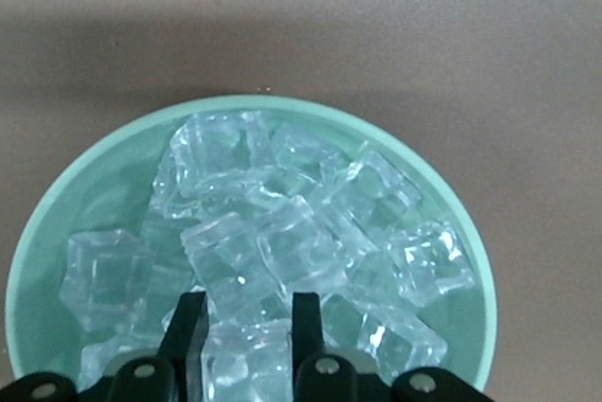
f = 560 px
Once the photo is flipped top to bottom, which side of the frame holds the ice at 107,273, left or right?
Left.
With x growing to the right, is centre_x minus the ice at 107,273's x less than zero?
No.
